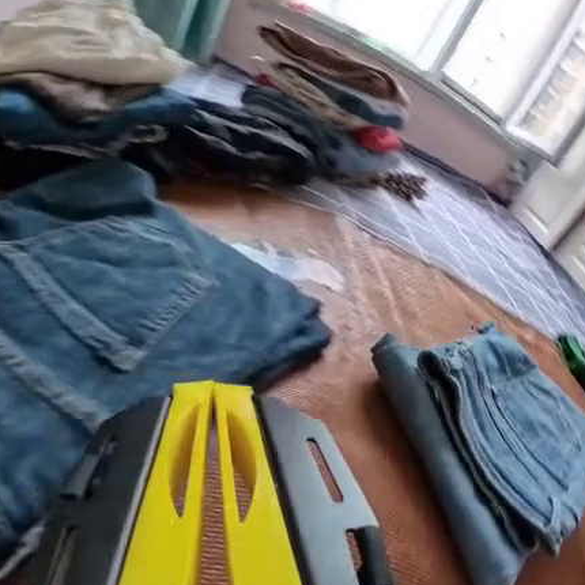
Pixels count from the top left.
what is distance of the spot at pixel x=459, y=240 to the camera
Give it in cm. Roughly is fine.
Roughly 150 centimetres.

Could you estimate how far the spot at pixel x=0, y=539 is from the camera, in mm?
Depth: 131 millimetres.

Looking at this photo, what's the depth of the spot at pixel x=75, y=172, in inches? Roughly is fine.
I'd say 17 inches.

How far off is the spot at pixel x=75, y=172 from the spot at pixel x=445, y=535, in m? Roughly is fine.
Looks like 0.62 metres.

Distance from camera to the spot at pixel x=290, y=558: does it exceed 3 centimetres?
yes

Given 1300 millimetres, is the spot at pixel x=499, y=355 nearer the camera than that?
yes

